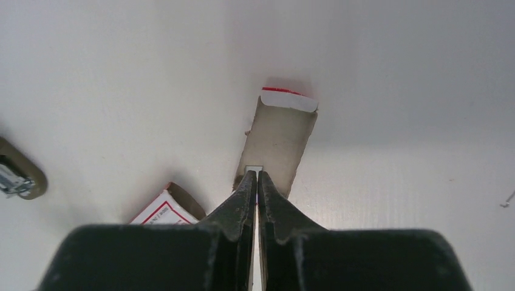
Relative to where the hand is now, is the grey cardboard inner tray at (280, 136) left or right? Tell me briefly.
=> Right, as far as I can tell.
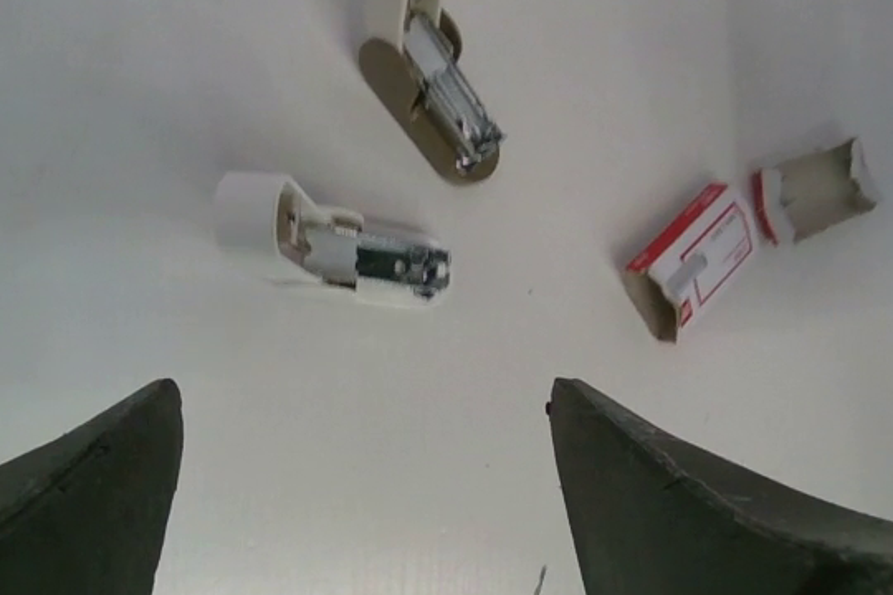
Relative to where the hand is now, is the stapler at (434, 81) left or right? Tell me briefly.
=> Right, as far as I can tell.
